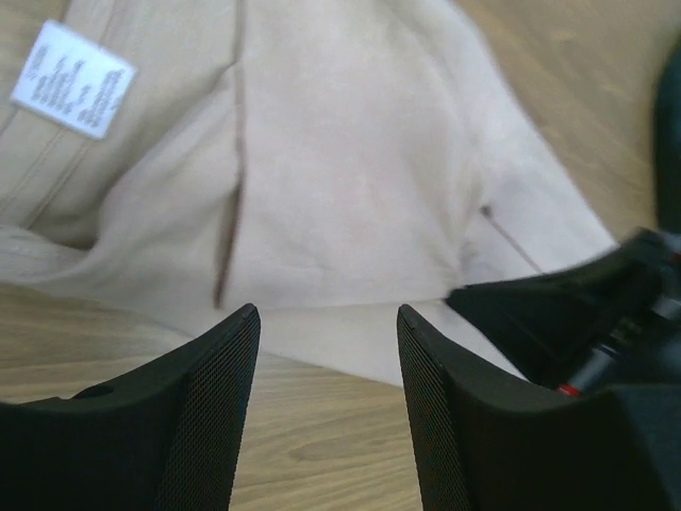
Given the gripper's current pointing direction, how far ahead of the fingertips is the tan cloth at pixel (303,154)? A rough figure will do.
4 in more.
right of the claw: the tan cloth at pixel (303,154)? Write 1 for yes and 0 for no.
0
